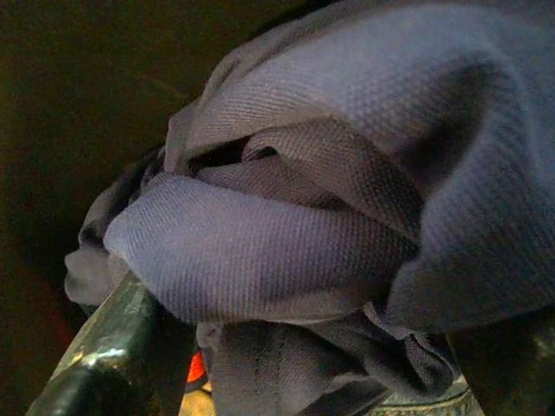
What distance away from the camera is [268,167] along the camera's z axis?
0.218ft

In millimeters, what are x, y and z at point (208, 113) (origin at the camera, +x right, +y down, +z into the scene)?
(-15, -20, 74)

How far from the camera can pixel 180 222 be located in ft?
0.203

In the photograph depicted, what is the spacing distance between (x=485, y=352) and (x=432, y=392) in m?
0.039

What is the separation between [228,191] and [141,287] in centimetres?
2.4

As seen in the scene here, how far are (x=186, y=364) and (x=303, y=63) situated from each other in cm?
6.4

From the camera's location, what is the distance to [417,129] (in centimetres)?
5.4

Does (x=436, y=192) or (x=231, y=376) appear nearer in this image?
(x=436, y=192)

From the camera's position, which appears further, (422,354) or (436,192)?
(422,354)

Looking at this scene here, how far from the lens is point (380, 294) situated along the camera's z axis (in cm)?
6.1

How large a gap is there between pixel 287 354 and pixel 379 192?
0.056m

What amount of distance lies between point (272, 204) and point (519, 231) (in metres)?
0.038

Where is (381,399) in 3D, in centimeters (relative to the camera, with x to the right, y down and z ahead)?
(3.2, 6.1, 11.1)

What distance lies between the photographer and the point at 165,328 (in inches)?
2.49

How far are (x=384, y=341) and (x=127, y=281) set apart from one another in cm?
6.7

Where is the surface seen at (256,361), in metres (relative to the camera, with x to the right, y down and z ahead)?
(-0.006, 0.041, 0.094)

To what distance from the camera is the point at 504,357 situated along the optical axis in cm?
6.2

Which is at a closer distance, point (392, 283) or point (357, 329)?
point (392, 283)

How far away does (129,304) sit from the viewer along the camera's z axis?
62 mm

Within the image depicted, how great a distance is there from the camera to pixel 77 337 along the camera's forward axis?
6.2cm

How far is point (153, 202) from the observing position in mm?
68
